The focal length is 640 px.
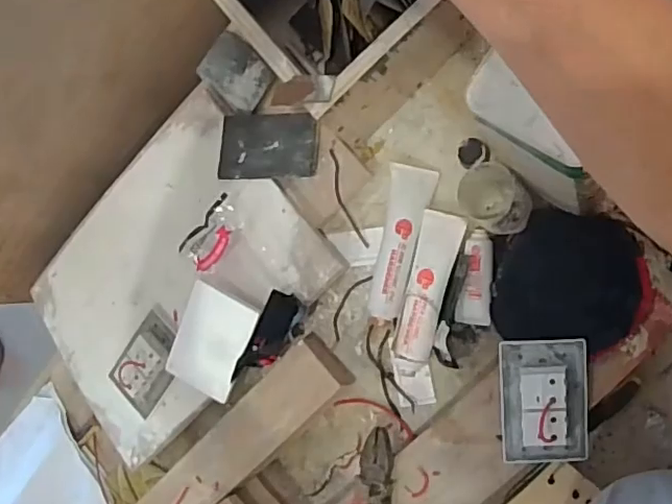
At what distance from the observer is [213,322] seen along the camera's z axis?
0.69 meters

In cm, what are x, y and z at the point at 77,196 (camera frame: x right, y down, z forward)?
(-36.4, -5.8, 84.7)

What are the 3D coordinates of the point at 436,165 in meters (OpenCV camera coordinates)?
(0.111, -0.095, 0.697)

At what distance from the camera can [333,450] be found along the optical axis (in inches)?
28.05

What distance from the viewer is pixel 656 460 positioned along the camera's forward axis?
57.8 centimetres

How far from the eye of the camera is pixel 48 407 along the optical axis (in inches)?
34.89

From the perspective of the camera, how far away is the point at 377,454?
0.62 metres

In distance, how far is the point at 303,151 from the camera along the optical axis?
73.3cm

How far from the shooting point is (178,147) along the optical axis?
2.577 ft

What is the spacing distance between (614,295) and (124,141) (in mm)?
637

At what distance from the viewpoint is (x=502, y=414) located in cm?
58.5

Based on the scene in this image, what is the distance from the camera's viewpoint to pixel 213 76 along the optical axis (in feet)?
2.59

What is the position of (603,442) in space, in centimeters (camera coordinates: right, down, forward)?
(25.9, 20.7, 60.2)
